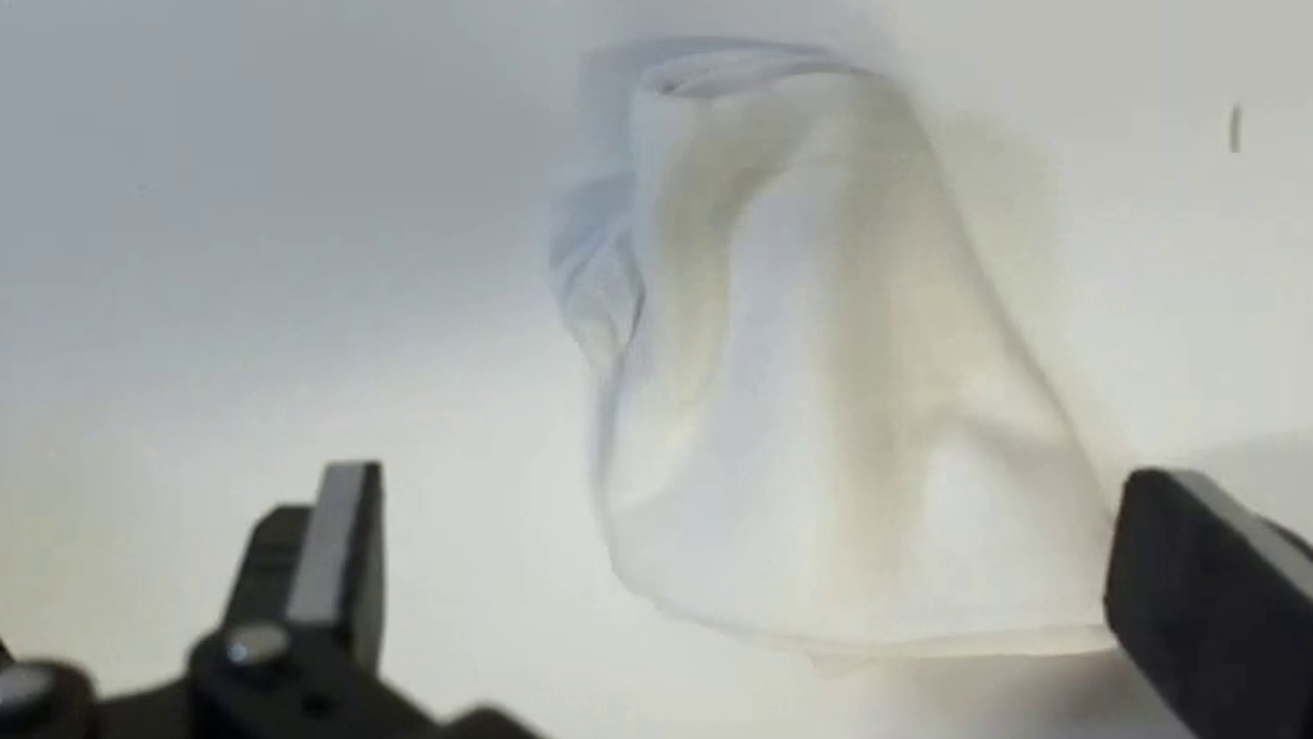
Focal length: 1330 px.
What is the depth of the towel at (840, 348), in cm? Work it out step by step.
Physical size ≈ 12.5 cm
Edges: (584, 354), (1024, 345)
Size in pixels = sqrt((1024 - 584)^2 + (354 - 345)^2) = 440 px
Depth = focal length * physical size / size in pixels = 1330 * 12.5 / 440 = 37.8 cm
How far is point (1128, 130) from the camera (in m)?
0.364
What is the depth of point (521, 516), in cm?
39.8
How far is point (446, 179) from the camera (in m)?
0.370
